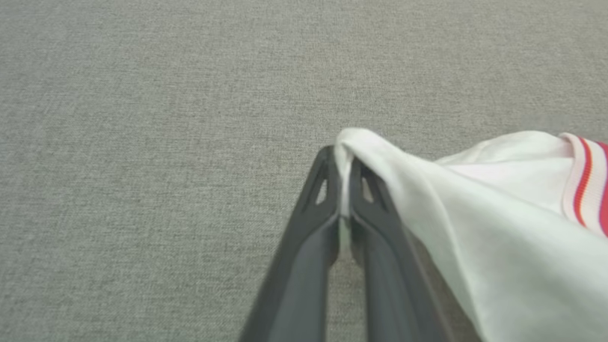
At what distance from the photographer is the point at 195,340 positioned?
0.150 metres

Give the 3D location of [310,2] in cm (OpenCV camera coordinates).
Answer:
(0.6, -13.3, 27.5)

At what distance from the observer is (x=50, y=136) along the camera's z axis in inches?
7.83

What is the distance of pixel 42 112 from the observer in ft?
0.684

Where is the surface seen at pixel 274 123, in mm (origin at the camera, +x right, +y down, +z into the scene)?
(-16, -27, 203)

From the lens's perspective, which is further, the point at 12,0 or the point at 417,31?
the point at 12,0

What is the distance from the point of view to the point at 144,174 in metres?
0.186

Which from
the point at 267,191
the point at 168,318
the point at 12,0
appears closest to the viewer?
the point at 168,318

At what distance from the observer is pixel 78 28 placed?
10.01 inches

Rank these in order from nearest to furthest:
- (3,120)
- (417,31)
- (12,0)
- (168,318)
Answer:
(168,318) < (3,120) < (417,31) < (12,0)

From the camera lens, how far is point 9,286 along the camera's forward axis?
0.159 metres

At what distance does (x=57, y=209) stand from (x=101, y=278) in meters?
0.043

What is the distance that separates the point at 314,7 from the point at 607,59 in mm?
223

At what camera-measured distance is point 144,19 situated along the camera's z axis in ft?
0.851

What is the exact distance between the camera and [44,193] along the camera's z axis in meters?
0.181

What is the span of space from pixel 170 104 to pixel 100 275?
0.315ft

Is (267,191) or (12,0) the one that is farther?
(12,0)

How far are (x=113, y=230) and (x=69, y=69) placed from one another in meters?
0.123

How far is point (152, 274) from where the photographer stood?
0.529 feet

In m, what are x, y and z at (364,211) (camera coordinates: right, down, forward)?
(0.013, 0.009, 0.079)

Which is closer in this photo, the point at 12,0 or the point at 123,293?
the point at 123,293

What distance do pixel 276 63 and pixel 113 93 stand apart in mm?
98

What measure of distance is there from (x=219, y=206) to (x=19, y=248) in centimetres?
8.6
